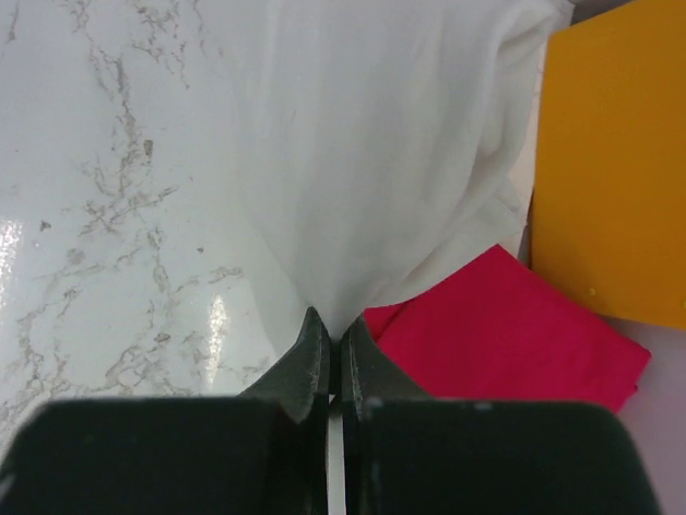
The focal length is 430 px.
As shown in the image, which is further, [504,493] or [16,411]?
[16,411]

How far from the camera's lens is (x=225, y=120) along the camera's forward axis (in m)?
0.377

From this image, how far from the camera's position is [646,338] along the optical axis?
41.3cm

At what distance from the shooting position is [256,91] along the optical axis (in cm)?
37.9

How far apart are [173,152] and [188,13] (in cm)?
12.0

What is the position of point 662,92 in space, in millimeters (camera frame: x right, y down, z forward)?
(293, -152, 388)

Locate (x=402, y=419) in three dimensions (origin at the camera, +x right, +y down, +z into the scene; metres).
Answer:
(0.005, 0.012, 0.033)

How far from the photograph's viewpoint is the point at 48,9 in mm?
328

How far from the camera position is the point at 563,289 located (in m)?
0.469

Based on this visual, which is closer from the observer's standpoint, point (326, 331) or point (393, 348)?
point (326, 331)

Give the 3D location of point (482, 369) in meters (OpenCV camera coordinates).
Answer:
(0.123, 0.098, 0.376)

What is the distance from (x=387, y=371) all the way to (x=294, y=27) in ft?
1.213

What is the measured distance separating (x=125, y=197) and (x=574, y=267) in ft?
1.464

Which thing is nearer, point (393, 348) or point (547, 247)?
point (393, 348)

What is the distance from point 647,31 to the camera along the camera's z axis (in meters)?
0.401

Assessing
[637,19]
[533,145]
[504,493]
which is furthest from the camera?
[533,145]

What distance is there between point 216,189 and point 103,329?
0.494 ft

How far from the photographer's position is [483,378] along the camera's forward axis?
37.7 centimetres

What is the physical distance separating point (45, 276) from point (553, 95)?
1.765 ft

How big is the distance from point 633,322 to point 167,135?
47.5cm

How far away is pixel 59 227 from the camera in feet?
1.107

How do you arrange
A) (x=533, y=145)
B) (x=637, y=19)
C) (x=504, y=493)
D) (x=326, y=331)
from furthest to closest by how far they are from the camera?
(x=533, y=145) > (x=637, y=19) > (x=326, y=331) > (x=504, y=493)

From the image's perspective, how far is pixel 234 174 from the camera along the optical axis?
1.254 feet
